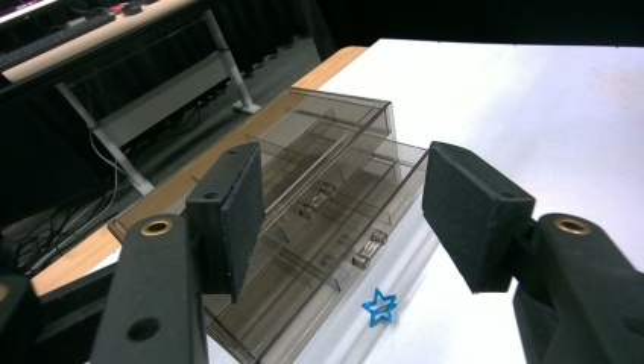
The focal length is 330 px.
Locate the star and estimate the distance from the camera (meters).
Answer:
[380,305], 0.267 meters

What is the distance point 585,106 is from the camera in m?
0.379

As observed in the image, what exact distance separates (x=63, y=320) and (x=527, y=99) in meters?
0.489

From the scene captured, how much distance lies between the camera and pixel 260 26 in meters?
2.435

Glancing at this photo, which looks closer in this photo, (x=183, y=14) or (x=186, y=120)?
(x=183, y=14)

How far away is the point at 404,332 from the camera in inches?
9.89

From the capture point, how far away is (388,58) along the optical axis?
0.605m

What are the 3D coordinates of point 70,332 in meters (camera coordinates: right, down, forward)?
(-0.048, 0.029, 0.062)

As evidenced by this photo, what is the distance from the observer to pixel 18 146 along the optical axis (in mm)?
1474

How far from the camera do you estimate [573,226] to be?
0.072 metres

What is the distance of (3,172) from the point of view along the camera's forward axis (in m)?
1.525

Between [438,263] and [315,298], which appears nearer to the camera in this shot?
[315,298]

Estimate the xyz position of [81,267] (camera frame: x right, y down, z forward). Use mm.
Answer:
(-306, 108, 415)

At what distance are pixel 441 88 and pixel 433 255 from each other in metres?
0.293

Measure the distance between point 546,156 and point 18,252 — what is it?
7.271ft

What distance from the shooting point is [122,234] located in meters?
0.269

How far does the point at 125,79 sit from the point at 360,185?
6.665 ft

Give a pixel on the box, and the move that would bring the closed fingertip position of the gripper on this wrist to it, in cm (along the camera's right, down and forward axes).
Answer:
(319, 175), offset (-1.2, -0.8, 14.4)

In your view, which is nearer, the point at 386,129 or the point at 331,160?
the point at 331,160
